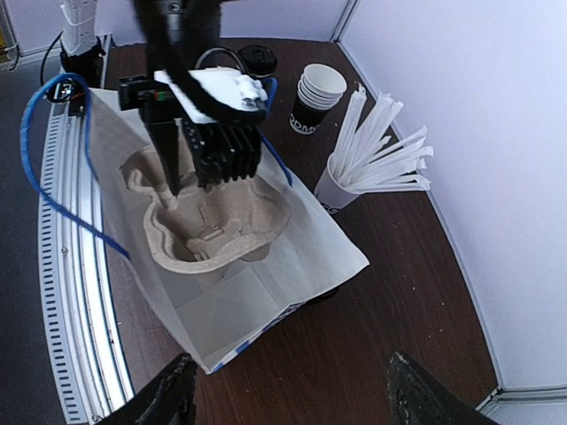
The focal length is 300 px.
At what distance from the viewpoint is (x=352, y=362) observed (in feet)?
1.522

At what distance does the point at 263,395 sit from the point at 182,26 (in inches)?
18.70

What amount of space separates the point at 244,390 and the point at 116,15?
2.997 ft

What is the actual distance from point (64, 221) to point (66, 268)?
0.085m

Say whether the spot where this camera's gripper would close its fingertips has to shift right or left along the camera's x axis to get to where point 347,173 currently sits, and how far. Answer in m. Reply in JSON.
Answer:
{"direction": "right", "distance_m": 0.099}

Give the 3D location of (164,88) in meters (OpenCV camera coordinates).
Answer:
(-0.082, -0.081, 0.178)

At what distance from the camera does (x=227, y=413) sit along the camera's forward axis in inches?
14.89

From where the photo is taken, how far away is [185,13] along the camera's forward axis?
162 millimetres

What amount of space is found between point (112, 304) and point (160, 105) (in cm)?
35.9

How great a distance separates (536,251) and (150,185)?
673 millimetres

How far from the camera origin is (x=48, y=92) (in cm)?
51.0

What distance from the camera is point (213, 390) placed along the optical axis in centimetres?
38.9

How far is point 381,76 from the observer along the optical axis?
2.596 feet

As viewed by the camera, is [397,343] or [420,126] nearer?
[397,343]

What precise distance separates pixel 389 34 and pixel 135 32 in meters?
0.713

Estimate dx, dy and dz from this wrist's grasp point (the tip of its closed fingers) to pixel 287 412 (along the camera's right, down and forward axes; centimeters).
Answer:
(-0.2, 26.4, 31.0)

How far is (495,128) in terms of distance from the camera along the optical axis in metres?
0.513

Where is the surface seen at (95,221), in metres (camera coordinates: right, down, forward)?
(-0.329, 0.019, 0.442)

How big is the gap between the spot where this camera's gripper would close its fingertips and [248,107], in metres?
0.129

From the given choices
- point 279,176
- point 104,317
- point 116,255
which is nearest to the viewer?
point 279,176

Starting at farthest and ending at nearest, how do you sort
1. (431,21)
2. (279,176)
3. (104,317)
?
(431,21) → (104,317) → (279,176)

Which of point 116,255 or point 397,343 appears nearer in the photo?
point 116,255

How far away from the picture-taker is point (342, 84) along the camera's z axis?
0.551 m

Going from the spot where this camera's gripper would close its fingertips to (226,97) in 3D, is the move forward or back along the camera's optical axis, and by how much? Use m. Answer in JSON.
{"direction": "forward", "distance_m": 0.064}

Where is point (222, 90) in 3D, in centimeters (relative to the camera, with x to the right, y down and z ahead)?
(-3.7, -6.8, 16.0)

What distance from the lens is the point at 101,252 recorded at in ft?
1.394

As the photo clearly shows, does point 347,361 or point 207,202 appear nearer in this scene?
point 207,202
